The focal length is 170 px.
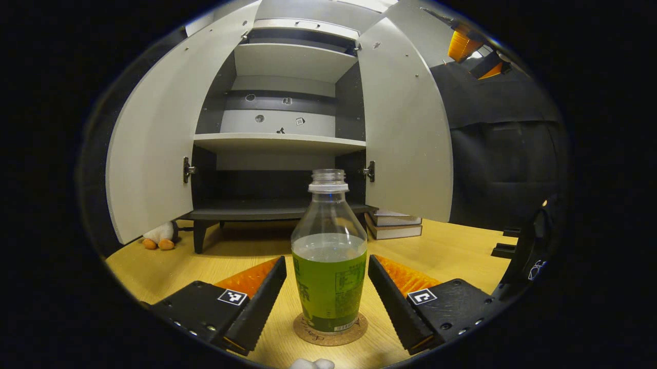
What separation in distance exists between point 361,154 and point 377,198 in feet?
0.557

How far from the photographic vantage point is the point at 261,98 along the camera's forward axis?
55.7cm

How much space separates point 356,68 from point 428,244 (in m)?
0.758

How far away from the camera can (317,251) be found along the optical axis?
0.375ft

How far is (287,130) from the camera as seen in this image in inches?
24.52

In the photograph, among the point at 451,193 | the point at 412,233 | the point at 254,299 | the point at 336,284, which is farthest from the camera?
the point at 412,233

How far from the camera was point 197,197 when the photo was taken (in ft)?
1.098

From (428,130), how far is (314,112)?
21.15 inches

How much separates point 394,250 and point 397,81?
520 mm

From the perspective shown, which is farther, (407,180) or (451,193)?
(407,180)

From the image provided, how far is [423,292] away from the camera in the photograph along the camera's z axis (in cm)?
6.8

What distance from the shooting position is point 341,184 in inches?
5.23

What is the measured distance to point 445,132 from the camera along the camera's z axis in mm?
218

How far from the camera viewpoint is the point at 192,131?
0.836 ft

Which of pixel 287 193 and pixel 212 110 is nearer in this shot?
pixel 212 110

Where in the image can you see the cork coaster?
(331, 339)

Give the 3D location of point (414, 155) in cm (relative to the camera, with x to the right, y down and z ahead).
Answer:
(18.0, -7.4, 29.6)

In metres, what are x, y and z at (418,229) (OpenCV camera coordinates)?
(0.323, 0.170, 0.497)
